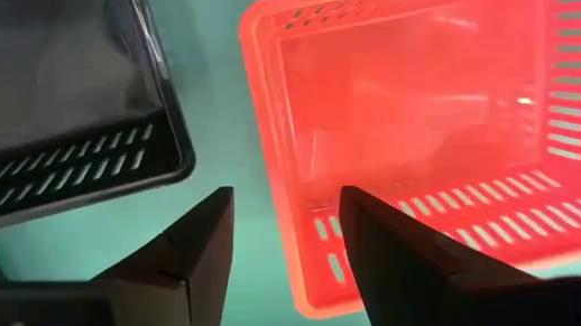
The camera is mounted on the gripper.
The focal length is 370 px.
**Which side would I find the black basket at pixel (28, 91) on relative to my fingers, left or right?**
Left

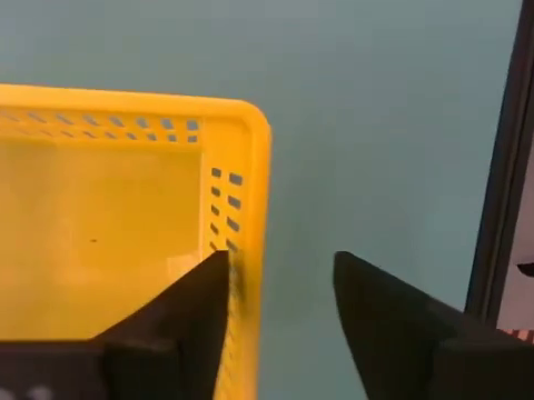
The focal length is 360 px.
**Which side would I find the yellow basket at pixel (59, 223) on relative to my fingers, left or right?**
Left

